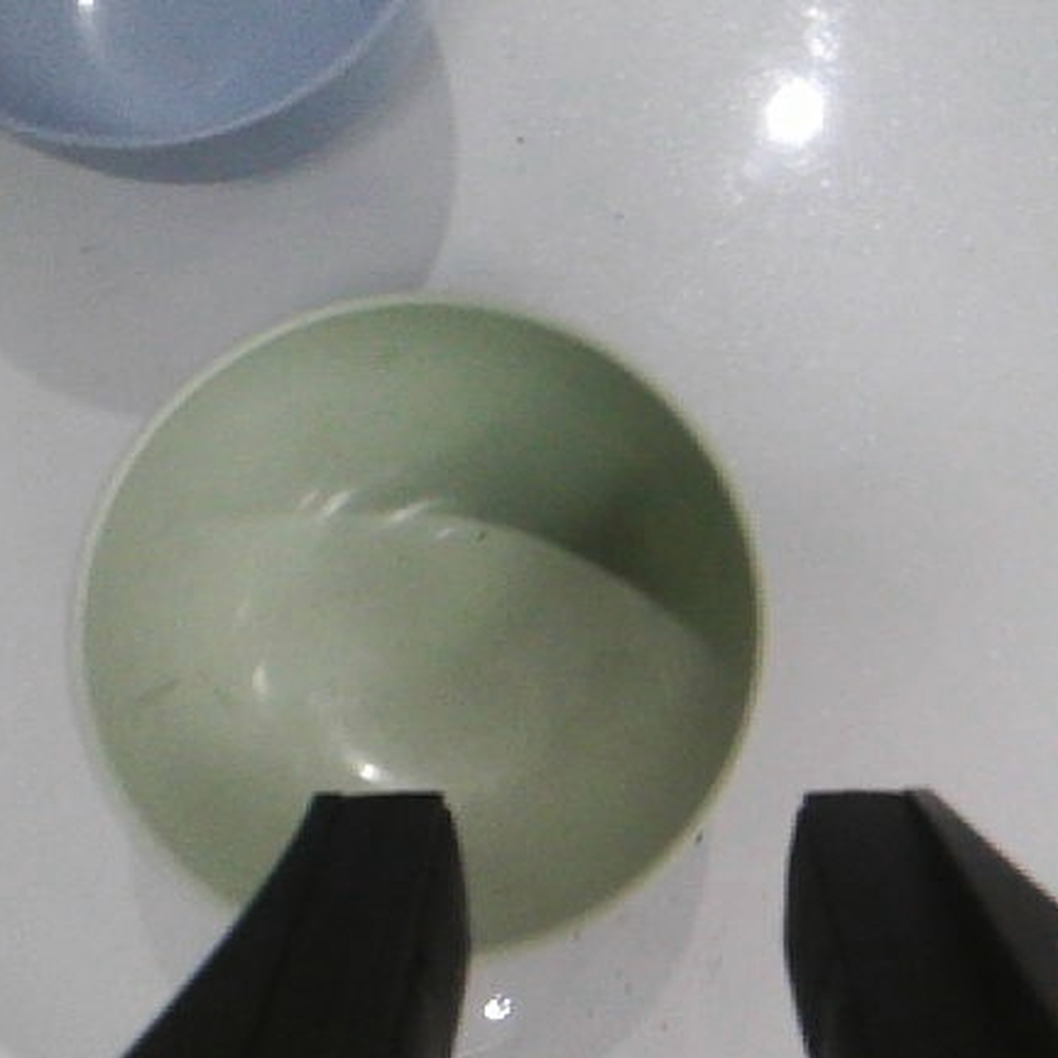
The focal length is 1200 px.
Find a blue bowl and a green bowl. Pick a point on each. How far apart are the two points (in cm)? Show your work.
Blue bowl: at (111, 74), depth ~ 31.9 cm
Green bowl: at (417, 552), depth ~ 29.4 cm
Difference in the image plane ~ 15.0 cm
Depth difference = 31.9 - 29.4 = 2.5 cm
Total distance = sqrt(difference in the image plane**2 + depth difference**2) = sqrt(15.0**2 + 2.5**2) = 15.2 cm
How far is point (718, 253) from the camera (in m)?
0.31
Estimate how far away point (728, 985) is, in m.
0.28
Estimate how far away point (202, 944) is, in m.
0.28
